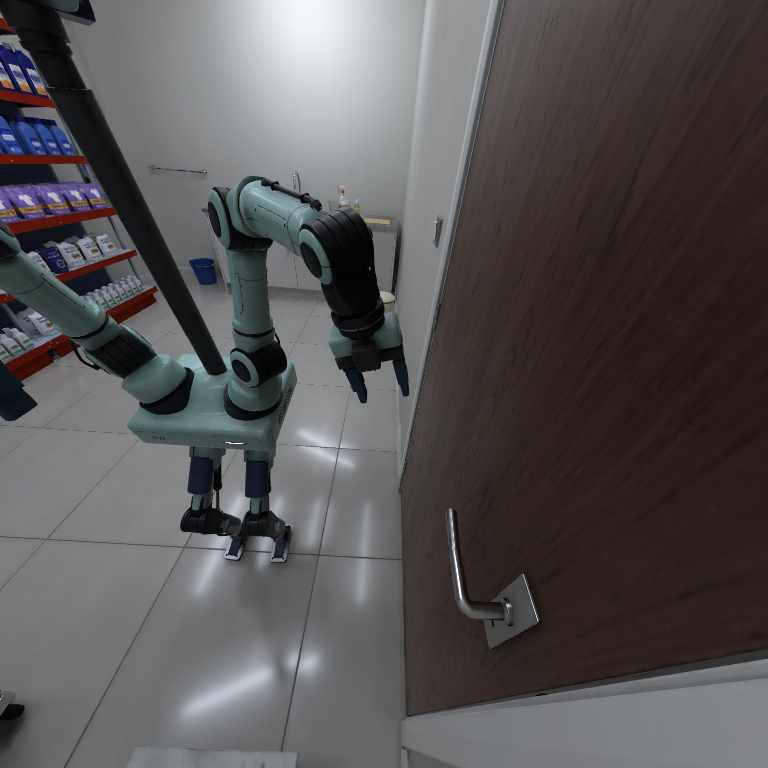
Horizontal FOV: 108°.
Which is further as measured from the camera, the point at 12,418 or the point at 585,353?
the point at 12,418

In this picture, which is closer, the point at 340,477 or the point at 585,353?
the point at 585,353

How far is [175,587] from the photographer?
1.125m

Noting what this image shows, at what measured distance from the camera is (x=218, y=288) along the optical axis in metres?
3.526

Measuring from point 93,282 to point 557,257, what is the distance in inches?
162.01

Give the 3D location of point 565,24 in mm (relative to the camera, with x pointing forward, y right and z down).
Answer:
(301, 198, -392)

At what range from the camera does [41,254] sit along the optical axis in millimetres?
2116

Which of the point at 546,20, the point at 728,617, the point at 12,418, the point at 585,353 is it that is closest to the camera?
the point at 728,617

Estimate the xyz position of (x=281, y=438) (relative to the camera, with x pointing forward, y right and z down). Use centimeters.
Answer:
(175.2, -65.2, 34.6)

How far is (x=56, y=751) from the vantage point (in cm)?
80.7

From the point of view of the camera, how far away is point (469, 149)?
2.025 feet

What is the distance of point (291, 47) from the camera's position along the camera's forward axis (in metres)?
2.519

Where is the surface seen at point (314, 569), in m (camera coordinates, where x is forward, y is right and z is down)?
(1.211, -0.305, 0.815)

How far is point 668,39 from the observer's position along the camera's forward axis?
0.183m

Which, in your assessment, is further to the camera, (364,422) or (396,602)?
(364,422)

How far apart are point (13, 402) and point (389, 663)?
128.8 centimetres

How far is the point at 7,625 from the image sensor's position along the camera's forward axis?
1.003m

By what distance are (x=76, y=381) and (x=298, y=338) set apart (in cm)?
162.9

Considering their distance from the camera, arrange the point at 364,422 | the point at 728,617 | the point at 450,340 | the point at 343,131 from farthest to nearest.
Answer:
the point at 343,131 → the point at 364,422 → the point at 450,340 → the point at 728,617

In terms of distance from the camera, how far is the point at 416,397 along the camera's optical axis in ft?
3.600

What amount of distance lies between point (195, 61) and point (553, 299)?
4.211 metres

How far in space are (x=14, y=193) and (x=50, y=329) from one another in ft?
3.021

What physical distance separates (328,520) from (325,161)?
11.638 ft
